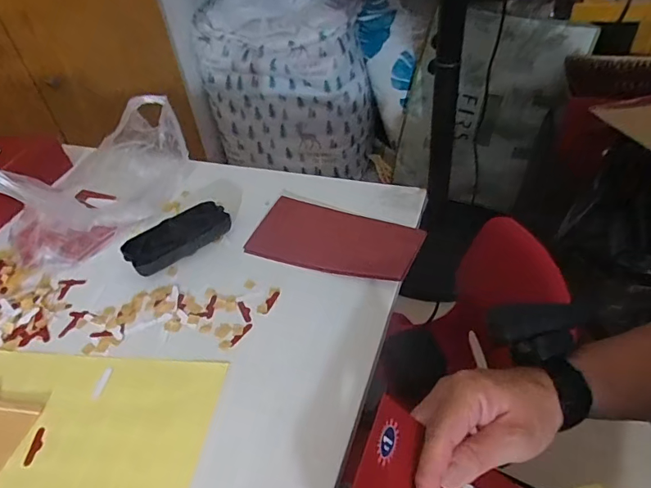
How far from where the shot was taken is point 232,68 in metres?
1.30

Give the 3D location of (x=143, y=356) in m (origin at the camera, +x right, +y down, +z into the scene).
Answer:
(-0.159, 0.099, 0.404)

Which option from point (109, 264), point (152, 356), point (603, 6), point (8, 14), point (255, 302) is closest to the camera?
point (152, 356)

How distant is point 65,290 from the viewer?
1.556ft

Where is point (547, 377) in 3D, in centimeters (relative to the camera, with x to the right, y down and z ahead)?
(15.5, 9.3, 31.5)

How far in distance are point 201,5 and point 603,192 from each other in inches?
44.93

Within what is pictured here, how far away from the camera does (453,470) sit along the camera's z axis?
0.28 m

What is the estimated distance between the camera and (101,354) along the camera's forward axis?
412 mm

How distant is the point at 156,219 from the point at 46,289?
13.4 centimetres

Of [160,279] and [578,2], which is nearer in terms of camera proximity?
[160,279]

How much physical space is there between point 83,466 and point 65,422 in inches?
1.75

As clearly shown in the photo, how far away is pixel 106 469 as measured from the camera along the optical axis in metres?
0.33

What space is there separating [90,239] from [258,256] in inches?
7.49

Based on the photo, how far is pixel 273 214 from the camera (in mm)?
528

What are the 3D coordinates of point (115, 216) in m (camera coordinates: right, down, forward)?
(-0.241, -0.031, 0.528)

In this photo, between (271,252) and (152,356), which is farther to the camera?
(271,252)

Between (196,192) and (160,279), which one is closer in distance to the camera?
(160,279)

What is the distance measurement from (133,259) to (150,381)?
0.448 ft

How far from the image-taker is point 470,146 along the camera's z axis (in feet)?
3.88

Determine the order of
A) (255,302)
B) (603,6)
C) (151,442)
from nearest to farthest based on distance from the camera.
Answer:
(151,442), (255,302), (603,6)

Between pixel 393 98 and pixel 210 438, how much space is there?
120.9cm

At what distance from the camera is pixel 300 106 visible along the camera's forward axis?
52.95 inches

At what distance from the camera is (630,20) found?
3.298ft
